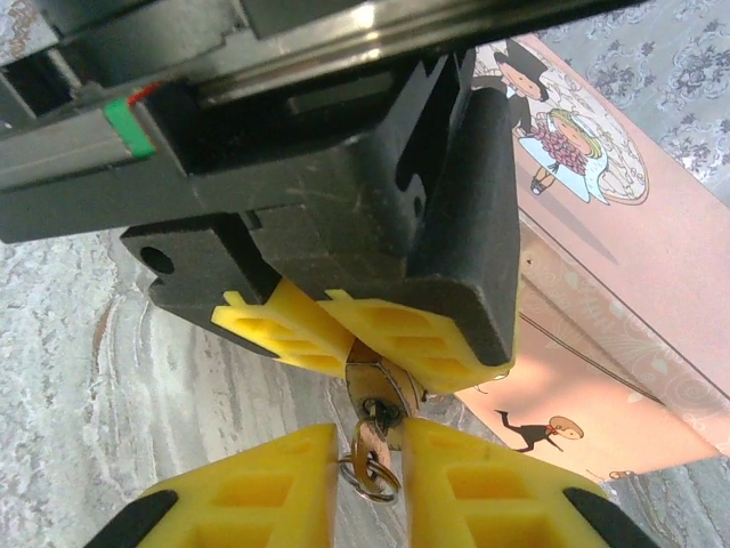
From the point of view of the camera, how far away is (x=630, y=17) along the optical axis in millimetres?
483

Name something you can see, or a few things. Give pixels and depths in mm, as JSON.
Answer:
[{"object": "small brass padlock", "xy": [382, 383], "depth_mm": 92}, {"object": "key", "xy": [367, 451], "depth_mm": 91}]

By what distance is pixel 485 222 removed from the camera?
6.4 cm

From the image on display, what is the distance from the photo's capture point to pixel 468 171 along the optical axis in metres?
0.070

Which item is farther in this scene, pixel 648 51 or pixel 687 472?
pixel 648 51

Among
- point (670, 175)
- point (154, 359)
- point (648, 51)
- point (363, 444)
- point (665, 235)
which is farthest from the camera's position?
point (648, 51)

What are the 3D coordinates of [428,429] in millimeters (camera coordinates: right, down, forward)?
(12, 29, 84)

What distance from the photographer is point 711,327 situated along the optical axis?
16.0 cm

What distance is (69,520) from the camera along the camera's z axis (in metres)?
0.115

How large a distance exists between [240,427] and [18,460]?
59 millimetres

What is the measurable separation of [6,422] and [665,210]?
25.7cm

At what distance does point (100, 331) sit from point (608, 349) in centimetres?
16.8

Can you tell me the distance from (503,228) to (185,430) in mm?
117

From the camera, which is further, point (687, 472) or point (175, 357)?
point (687, 472)

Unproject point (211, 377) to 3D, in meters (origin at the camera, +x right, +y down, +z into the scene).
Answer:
(-0.053, 0.035, 0.152)

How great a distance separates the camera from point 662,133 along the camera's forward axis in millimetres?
485

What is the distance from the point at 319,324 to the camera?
0.277 ft

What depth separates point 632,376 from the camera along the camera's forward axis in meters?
0.149
